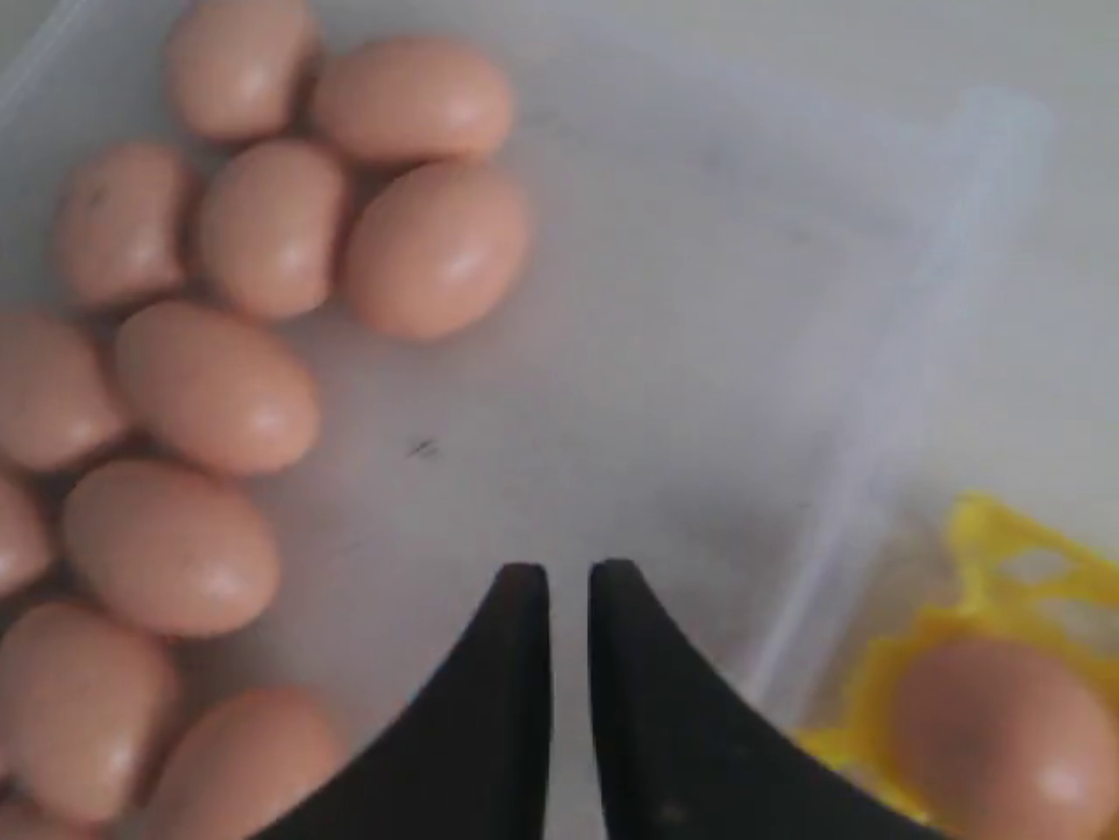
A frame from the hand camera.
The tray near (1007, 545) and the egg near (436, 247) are 0.161 metres apart.
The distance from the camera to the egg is 0.217 metres.
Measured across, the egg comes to 0.047 metres.
